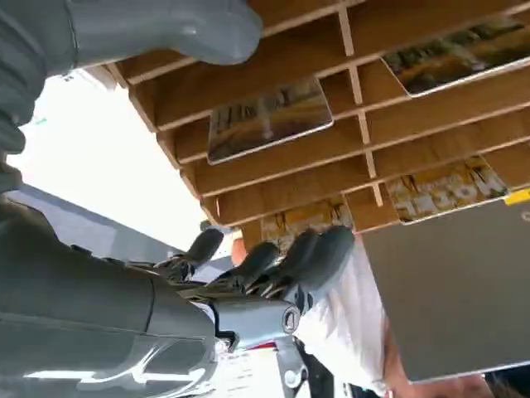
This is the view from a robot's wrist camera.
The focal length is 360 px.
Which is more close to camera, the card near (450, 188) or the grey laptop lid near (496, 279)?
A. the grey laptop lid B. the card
B
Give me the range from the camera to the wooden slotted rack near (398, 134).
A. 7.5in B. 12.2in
A
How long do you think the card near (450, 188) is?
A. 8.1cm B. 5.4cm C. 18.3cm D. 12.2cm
B
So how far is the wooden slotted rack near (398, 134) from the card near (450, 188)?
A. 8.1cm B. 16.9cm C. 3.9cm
C
